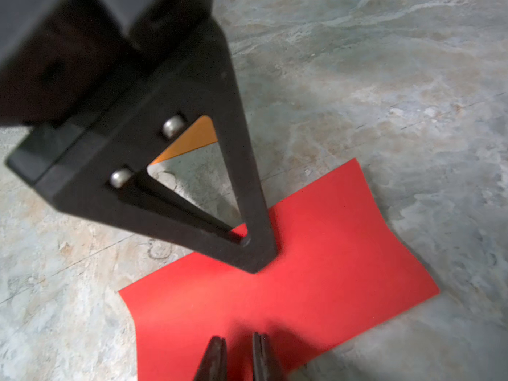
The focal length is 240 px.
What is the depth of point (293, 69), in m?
0.170
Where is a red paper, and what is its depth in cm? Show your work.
Pixel: (342, 278)
Edges: (137, 362), (389, 230)
Apparent size = sqrt((389 - 137)**2 + (362 - 230)**2) = 284 px
True size ~ 12.1 cm
Distance from the camera = focal length * true size / apparent size = 240 * 12.1 / 284 = 10.2 cm
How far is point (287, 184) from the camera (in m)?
0.128
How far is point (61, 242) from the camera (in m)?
0.151
